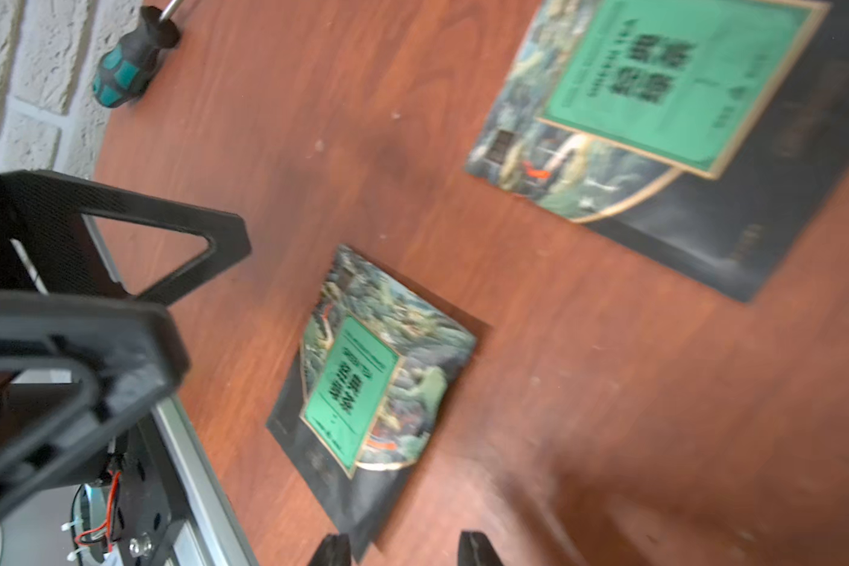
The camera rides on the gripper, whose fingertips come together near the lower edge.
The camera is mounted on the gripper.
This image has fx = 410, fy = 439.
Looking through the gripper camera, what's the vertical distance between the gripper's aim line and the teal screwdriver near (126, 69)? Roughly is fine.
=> Up 11cm
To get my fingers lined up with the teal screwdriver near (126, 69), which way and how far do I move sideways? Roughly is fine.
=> Left 21cm
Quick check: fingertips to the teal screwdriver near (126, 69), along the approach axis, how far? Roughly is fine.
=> Approx. 29cm
